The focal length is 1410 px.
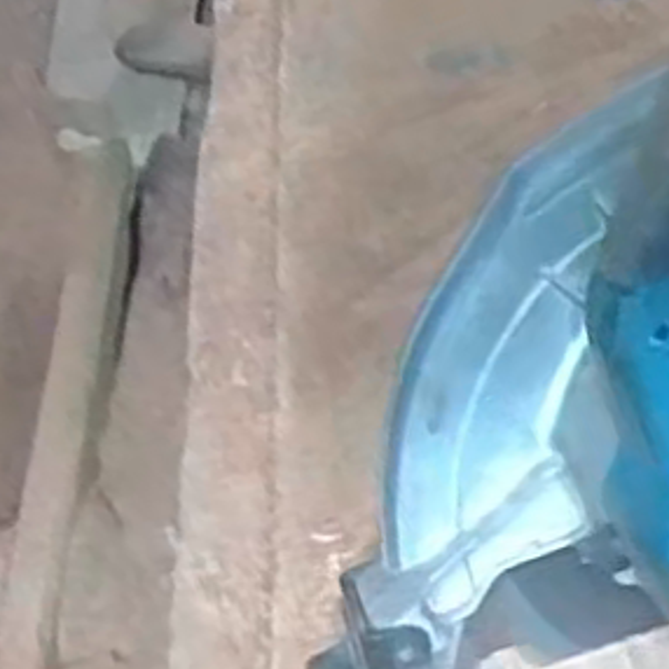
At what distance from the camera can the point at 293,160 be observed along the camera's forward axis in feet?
2.34

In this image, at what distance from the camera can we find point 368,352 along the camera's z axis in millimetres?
654

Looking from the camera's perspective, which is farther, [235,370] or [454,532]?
[235,370]

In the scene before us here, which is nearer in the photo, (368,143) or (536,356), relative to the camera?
(536,356)

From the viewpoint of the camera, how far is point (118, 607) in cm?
85.8

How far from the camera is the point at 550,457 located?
40.0 cm

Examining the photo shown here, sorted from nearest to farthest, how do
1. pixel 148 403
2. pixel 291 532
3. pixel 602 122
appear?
pixel 602 122 < pixel 291 532 < pixel 148 403

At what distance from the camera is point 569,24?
73.1 cm

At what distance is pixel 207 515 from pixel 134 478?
0.29m

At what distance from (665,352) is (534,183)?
0.08m

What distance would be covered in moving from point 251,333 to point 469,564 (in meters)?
0.28

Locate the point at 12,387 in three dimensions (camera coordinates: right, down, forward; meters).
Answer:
(-0.368, 0.058, 1.647)

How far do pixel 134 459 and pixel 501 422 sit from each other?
57.6 centimetres

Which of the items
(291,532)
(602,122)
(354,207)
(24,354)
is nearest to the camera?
(602,122)

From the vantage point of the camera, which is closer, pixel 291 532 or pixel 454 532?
pixel 454 532

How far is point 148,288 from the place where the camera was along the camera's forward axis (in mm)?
1121

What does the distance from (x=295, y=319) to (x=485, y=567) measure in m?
0.27

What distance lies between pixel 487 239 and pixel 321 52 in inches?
15.27

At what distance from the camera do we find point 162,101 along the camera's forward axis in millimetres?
1749

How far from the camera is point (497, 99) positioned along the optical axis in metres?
0.71

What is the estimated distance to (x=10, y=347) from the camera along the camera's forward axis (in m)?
1.67

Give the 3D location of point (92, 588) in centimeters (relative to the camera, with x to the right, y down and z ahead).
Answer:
(-14.4, 15.0, 86.8)

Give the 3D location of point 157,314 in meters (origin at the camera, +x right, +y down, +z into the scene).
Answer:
(-0.135, -0.016, 1.088)
